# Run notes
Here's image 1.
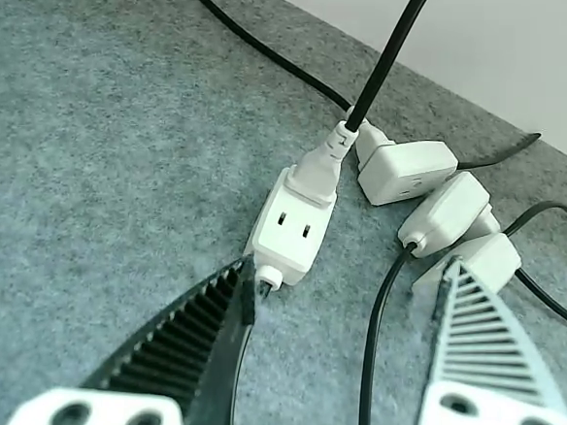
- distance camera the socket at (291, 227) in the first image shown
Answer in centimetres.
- ~18.9 cm
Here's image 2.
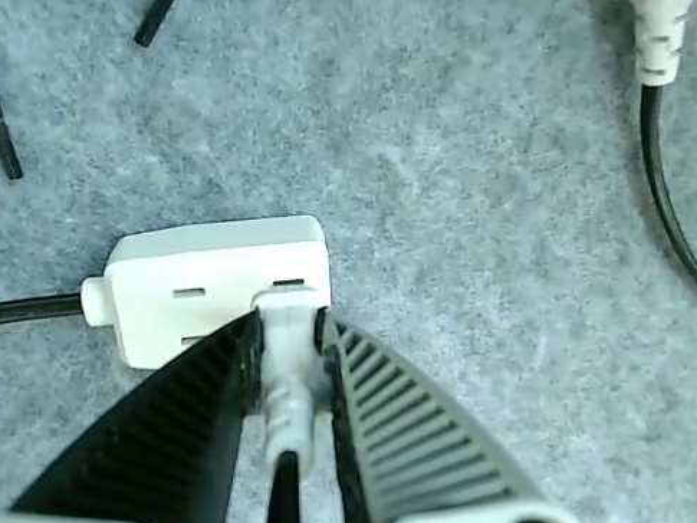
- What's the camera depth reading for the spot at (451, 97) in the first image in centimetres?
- ~32.3 cm
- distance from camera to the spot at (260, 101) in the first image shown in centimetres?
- ~25.3 cm
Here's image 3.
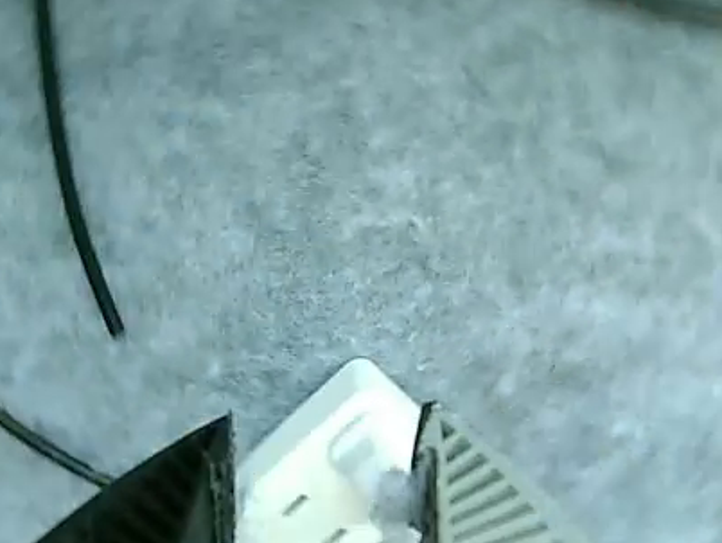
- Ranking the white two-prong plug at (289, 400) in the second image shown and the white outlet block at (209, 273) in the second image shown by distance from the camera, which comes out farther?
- The white outlet block
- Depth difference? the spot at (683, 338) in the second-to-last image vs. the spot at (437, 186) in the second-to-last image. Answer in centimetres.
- ~3.0 cm
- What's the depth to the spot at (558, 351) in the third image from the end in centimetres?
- ~23.1 cm
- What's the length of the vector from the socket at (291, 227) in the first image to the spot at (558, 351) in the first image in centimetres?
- ~16.1 cm
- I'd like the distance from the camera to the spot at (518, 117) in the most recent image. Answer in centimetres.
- ~17.0 cm
